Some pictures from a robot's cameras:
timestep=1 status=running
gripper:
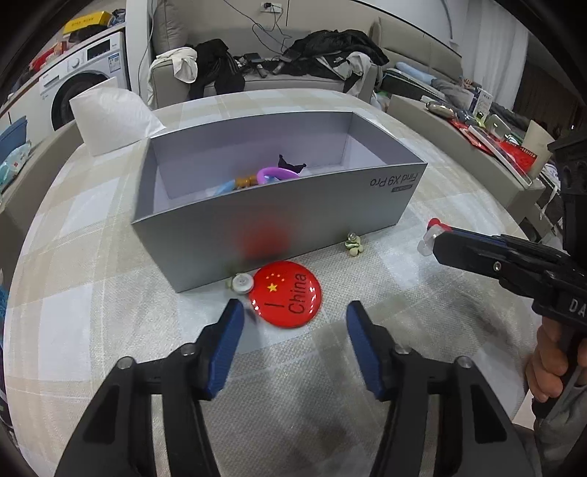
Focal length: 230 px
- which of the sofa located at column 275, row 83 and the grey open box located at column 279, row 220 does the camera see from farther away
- Of the sofa located at column 275, row 83 and the grey open box located at column 279, row 220, the more distant from the viewpoint is the sofa.
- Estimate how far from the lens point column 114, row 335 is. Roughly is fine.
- Point column 114, row 335 sits 10 cm from the camera.
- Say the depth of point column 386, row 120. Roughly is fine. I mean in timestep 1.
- Along the camera's viewing axis, point column 386, row 120 is 37 cm out.
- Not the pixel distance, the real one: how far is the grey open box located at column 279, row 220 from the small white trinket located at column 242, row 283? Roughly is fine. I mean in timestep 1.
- The distance from the grey open box located at column 279, row 220 to the small white trinket located at column 242, row 283 is 4 cm.
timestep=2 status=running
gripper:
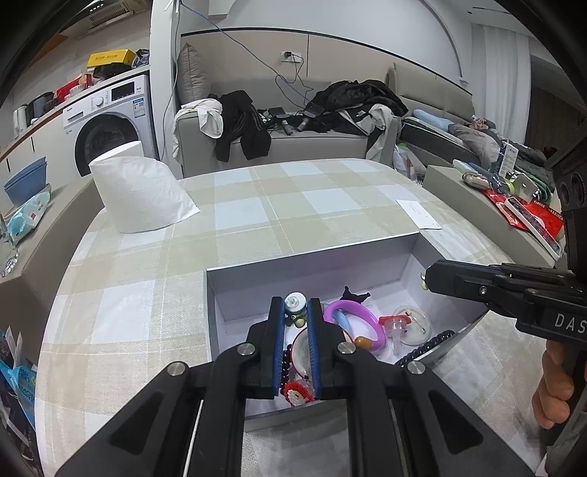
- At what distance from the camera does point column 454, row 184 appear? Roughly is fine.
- From the lens, point column 454, row 184 is about 36 cm away.
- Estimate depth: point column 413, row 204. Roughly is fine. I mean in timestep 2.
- The camera is separated from point column 413, row 204 by 36 cm.
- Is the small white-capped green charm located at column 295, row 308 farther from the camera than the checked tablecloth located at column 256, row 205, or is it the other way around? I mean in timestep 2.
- Between the small white-capped green charm located at column 295, row 308 and the checked tablecloth located at column 256, row 205, the one lying at greater depth is the checked tablecloth.
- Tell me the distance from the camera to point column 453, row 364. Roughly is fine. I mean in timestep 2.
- The camera depth at point column 453, row 364 is 14 cm.
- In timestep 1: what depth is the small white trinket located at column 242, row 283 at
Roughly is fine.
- The small white trinket located at column 242, row 283 has a depth from the camera of 13 cm.
